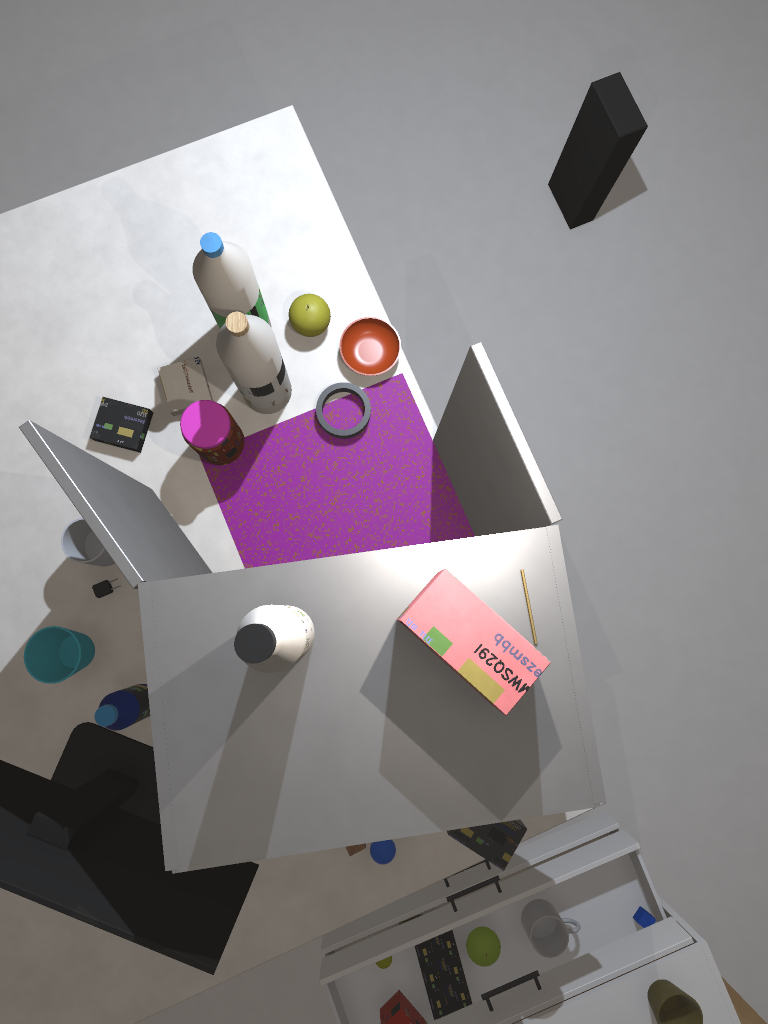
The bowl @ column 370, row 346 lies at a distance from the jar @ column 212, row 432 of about 0.34 meters.
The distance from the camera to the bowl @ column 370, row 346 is 1.31 meters.
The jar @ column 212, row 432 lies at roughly 1.14 meters from the camera.
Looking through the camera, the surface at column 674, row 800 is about 2.11 meters away.
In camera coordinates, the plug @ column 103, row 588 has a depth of 1.22 meters.
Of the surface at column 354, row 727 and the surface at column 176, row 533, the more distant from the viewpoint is the surface at column 176, row 533.
